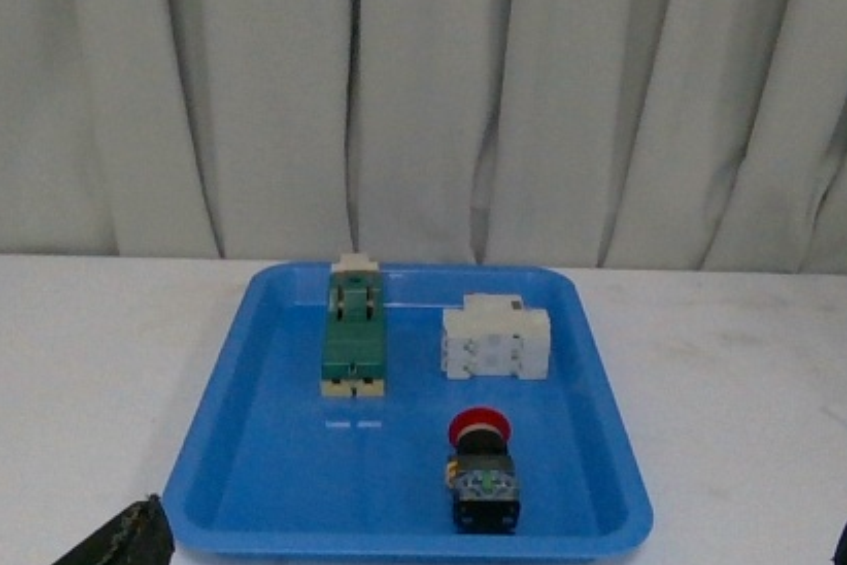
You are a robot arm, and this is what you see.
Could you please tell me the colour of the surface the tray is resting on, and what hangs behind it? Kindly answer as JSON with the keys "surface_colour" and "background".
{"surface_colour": "white", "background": "pleated grey curtain"}
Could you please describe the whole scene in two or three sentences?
A shallow blue tray sits on a white surface in front of a pleated grey curtain. In it are a green and cream block-like device, a white boxy module, and a dark switch-like part with a round red top. Part of a dark object shows at the lower left edge of the photo.
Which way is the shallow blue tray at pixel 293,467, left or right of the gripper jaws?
Easy: left.
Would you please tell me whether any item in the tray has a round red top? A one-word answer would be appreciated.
Yes
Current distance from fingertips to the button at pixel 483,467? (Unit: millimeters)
Around 366 mm to the button at pixel 483,467.
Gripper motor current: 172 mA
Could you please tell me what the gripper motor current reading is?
The gripper motor current is 172 mA.
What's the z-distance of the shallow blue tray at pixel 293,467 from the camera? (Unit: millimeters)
Around 510 mm.
